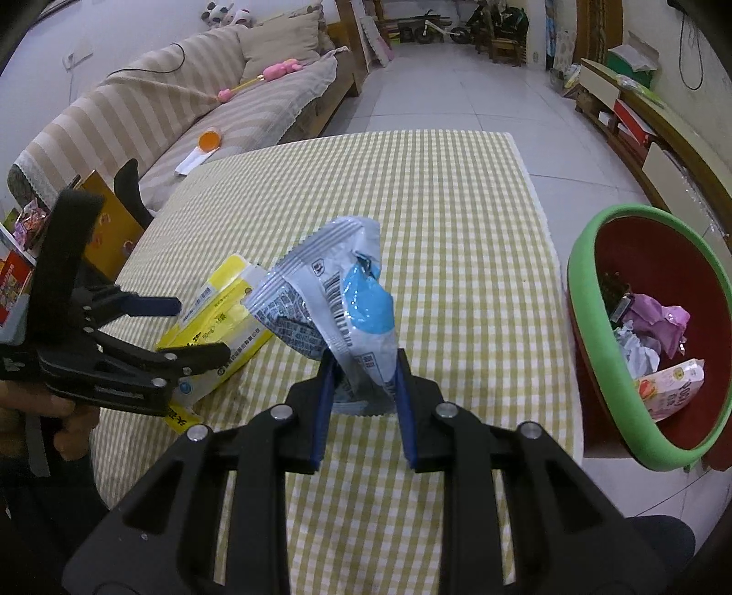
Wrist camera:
**Question:** Distance of the point at (208, 318) from camera < 40 cm? (Y/N)
**Answer:** Y

**Question:** I wonder if the point at (444, 106) is further away from the camera than the point at (267, 431). (Y/N)
**Answer:** Y

**Question:** From the camera's point of view, is the point at (215, 276) or the point at (389, 181) farther away?
**Answer:** The point at (389, 181).

**Question:** closer to camera: the point at (325, 177) or the point at (427, 87)?
**Answer:** The point at (325, 177) is the nearer one.

**Question:** Estimate how far the point at (208, 318) lies from the point at (215, 276) in the physical scene.
**Answer:** I get 4.4 cm.

